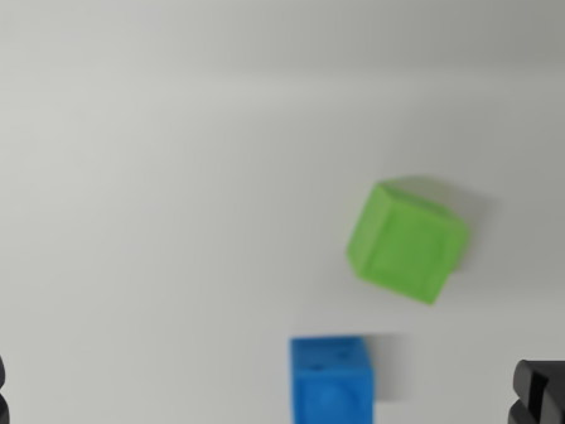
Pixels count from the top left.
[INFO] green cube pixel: [406, 241]
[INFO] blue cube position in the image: [332, 390]
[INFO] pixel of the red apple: not visible
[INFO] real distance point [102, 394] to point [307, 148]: 23.8 cm
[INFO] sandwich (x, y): no sandwich in this image
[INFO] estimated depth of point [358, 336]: 47.2 cm
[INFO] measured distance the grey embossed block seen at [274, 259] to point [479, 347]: not visible
